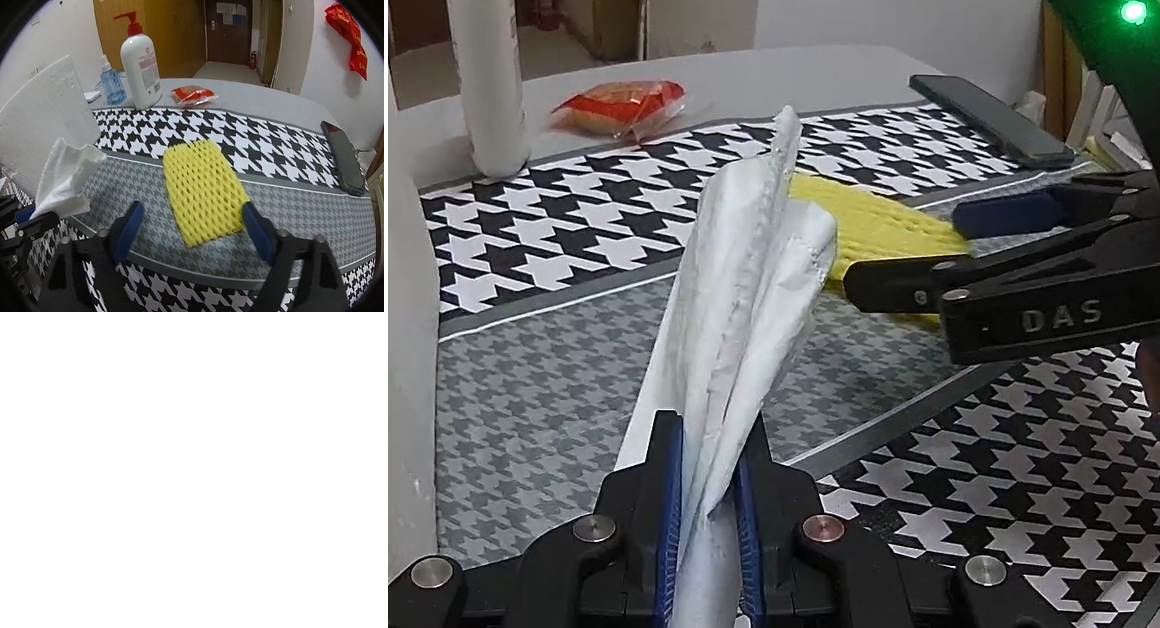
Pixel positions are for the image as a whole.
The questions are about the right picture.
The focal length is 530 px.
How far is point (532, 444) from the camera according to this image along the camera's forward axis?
6.43 inches

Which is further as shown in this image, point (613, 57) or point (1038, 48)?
point (613, 57)

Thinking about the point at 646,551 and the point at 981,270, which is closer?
the point at 646,551

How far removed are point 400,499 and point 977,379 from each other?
21.3 centimetres

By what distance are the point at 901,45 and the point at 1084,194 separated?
5.157 ft

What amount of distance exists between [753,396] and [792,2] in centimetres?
140.4

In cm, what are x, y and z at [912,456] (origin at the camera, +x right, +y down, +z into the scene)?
(5.1, 5.1, 18.3)

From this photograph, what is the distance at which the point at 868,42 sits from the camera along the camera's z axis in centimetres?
143.8

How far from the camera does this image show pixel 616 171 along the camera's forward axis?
0.957ft

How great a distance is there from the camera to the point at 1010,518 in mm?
167

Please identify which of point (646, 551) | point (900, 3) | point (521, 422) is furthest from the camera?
point (900, 3)

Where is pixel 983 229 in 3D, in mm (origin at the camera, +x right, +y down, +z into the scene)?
(101, -39, 239)

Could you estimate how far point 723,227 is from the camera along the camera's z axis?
132 millimetres

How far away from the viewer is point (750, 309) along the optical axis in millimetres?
118

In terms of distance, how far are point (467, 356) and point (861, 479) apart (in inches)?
6.15

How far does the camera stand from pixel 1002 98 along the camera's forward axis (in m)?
1.949

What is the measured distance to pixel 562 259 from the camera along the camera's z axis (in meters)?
0.232
